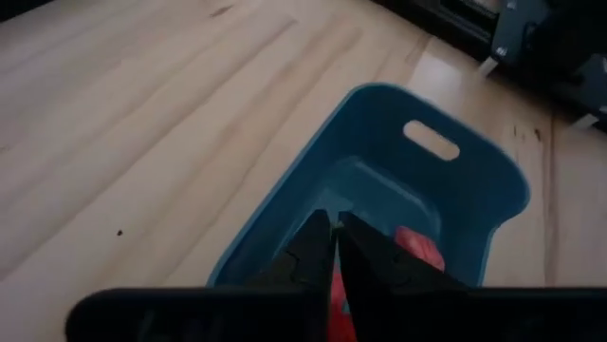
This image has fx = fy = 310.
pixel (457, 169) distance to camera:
18.1 centimeters
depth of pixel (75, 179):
15.7 centimeters
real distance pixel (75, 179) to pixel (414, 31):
31.9 centimeters
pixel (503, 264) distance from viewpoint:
19.8 centimeters
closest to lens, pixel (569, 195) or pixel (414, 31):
pixel (569, 195)
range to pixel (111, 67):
19.8 centimeters
